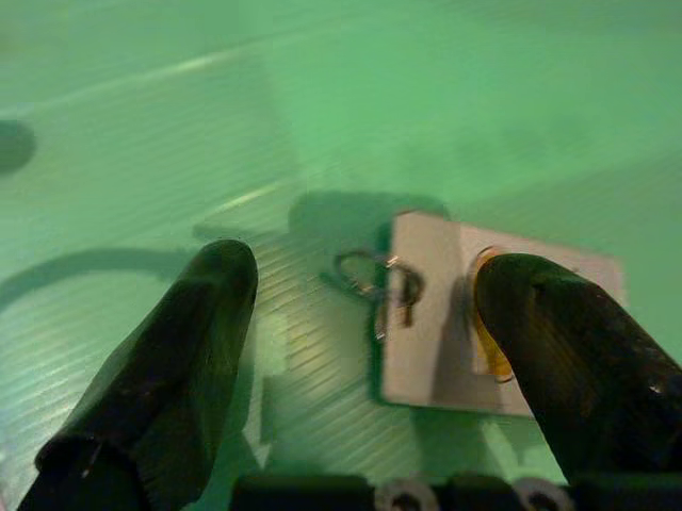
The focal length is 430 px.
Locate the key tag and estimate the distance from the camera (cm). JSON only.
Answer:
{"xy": [468, 319], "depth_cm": 11.3}

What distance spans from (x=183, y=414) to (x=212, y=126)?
0.099 meters

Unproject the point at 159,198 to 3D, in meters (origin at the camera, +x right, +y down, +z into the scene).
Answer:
(-0.053, -0.015, 0.126)

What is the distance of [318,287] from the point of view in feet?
0.406

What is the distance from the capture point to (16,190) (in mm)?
119

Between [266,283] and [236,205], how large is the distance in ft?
0.085

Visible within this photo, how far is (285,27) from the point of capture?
0.153 meters

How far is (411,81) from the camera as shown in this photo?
15.8 cm

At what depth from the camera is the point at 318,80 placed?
150 mm

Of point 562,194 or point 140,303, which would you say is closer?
point 140,303

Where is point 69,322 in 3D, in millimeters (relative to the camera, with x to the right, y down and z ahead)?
(-69, 19, 110)

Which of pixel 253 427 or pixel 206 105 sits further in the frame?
pixel 206 105

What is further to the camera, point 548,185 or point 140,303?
point 548,185

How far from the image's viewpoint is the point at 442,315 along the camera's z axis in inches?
4.41

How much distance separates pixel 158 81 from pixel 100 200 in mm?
44

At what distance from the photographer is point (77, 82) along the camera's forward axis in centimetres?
13.3

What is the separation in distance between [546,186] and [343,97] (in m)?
0.080

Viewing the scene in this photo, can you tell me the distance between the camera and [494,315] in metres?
0.097
